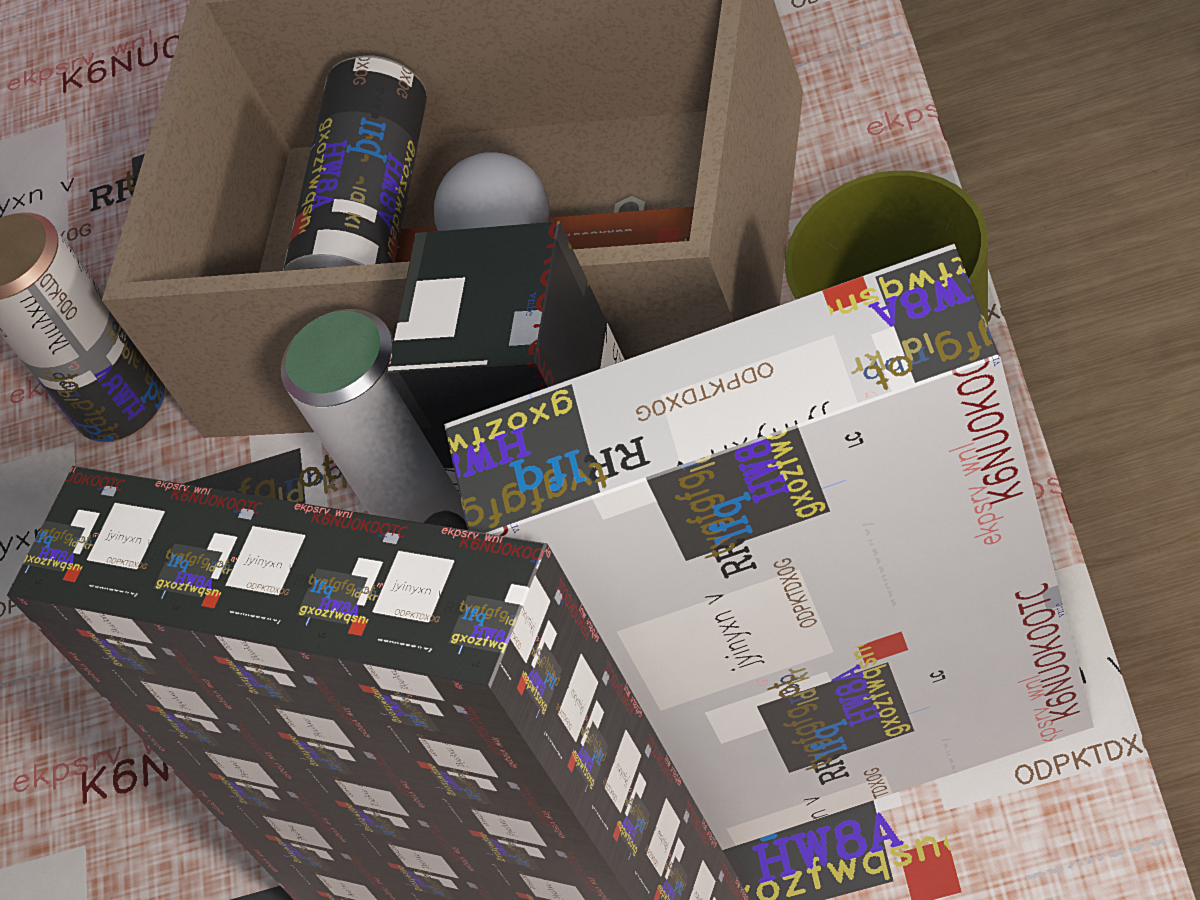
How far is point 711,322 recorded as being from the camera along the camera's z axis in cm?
111.6

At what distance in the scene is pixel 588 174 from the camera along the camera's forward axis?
1.28 m

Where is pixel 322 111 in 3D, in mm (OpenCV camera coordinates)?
(-142, -173, 1245)

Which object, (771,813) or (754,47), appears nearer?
(771,813)

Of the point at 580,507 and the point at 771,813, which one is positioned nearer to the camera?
the point at 580,507

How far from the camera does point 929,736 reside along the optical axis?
100.7 cm

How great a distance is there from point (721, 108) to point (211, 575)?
399 mm

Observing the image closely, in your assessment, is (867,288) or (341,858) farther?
(341,858)

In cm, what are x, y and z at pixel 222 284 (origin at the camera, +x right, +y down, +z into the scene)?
(-17.8, -7.8, 114.8)

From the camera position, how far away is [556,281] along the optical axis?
1.02 metres

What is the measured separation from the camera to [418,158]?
1323 mm

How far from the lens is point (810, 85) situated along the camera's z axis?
127.7 cm

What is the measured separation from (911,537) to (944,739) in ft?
0.51

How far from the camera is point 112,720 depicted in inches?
46.31

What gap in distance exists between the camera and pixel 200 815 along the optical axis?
1.13m

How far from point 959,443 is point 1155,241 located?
4.916ft

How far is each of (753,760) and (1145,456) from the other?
1243 millimetres
